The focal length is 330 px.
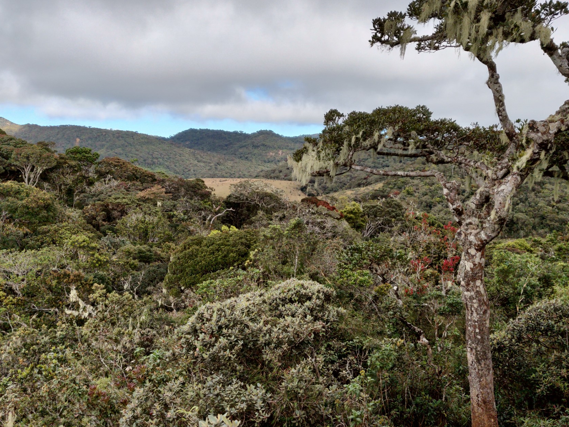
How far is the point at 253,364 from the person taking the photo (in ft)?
13.3

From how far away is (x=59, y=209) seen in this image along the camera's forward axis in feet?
64.4

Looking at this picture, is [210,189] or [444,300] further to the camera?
[210,189]

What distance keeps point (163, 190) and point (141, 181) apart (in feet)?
22.8

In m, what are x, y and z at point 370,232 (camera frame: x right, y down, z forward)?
(5.64, 1.25, 21.23)

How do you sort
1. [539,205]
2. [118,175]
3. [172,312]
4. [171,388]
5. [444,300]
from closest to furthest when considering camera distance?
[171,388] → [444,300] → [172,312] → [539,205] → [118,175]

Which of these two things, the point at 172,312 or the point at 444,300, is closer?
the point at 444,300

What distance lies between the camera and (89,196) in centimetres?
2676

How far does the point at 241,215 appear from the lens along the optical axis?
26.6 meters

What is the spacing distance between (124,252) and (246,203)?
1179cm

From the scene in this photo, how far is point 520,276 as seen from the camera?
7.19m

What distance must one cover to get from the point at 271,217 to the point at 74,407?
16.9 meters

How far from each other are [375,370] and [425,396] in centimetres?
72

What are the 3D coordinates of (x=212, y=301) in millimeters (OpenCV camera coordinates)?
(-1512, 1873, 7082)

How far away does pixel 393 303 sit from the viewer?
17.9ft

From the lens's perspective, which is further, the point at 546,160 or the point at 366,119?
the point at 366,119

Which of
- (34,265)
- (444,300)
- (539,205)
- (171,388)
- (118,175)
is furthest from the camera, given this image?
(118,175)

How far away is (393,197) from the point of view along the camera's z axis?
2614cm

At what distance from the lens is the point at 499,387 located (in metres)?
4.14

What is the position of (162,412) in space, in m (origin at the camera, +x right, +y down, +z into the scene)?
(-1.09, 1.79, 3.01)

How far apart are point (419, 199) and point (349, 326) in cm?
3002

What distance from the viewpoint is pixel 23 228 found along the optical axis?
16.8 metres

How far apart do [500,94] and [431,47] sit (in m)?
0.99
